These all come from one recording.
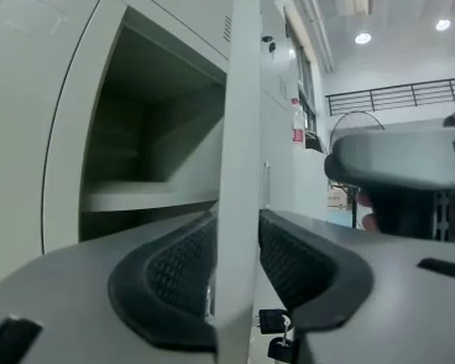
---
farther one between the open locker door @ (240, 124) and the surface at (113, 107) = surface at (113, 107)
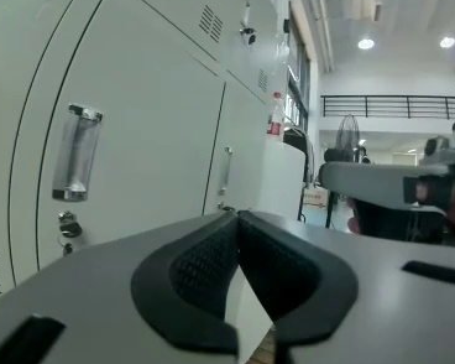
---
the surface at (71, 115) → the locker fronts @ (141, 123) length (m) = 0.09
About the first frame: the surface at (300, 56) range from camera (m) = 4.24
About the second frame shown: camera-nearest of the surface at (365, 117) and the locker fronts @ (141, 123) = locker fronts @ (141, 123)
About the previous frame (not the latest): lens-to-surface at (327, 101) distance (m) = 5.59
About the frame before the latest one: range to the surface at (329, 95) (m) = 5.44
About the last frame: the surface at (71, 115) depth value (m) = 0.16
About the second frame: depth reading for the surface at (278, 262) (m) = 0.09
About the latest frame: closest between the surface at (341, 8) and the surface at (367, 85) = surface at (341, 8)
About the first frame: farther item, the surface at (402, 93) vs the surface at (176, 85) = surface at (402, 93)
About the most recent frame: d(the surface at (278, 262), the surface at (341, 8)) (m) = 5.72
